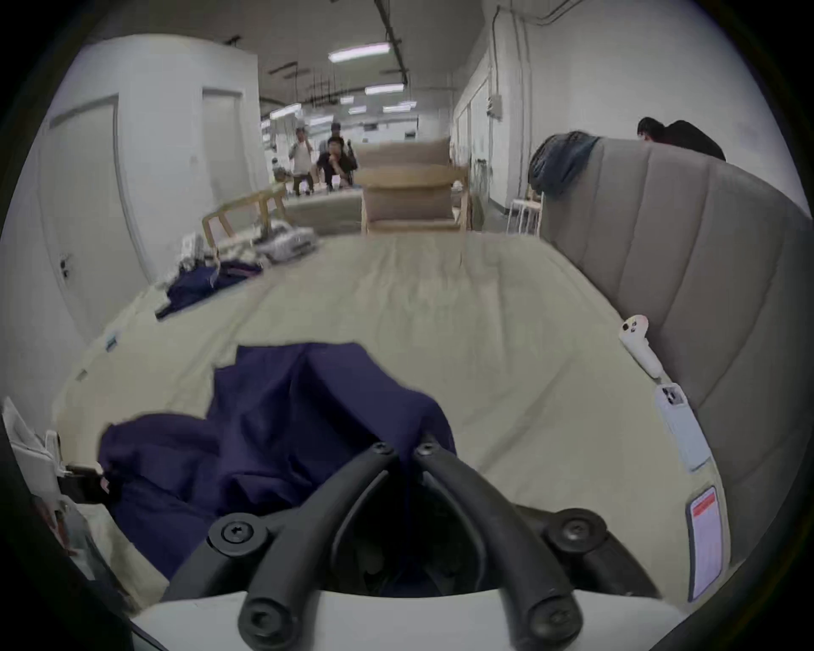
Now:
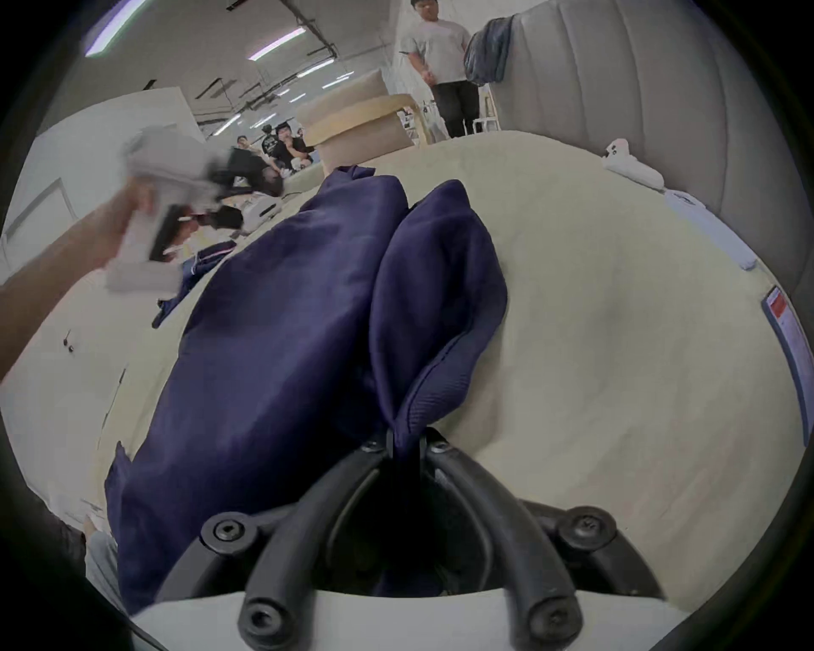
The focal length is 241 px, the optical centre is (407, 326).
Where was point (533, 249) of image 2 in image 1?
[530, 447]
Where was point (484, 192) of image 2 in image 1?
[511, 354]
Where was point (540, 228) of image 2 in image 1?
[542, 424]
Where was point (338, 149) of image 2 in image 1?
[383, 198]
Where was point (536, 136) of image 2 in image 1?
[570, 266]
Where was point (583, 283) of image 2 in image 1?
[550, 487]
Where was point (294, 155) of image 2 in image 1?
[336, 172]
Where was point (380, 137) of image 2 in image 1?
[427, 204]
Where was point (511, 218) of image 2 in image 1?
[525, 404]
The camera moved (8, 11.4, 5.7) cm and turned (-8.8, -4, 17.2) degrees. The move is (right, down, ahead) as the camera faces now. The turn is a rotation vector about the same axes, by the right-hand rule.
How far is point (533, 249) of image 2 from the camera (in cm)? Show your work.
Same point in image 1: (530, 447)
Lens distortion: too large to triangulate
Estimated depth ≈ 17.4 cm
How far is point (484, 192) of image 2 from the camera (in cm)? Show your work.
Same point in image 1: (511, 354)
Lens distortion: too large to triangulate
Estimated depth ≈ 27.4 cm
